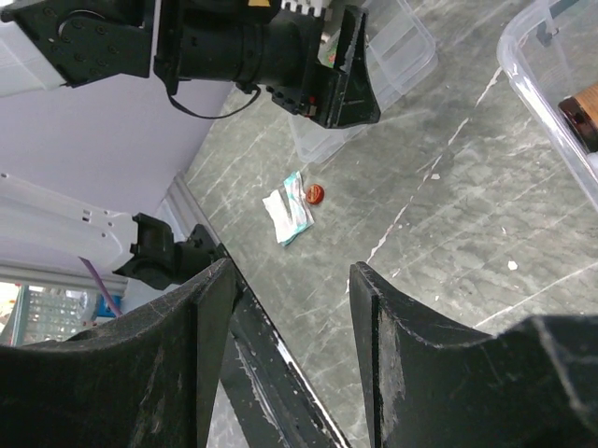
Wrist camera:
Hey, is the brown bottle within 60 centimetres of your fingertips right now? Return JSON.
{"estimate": true}

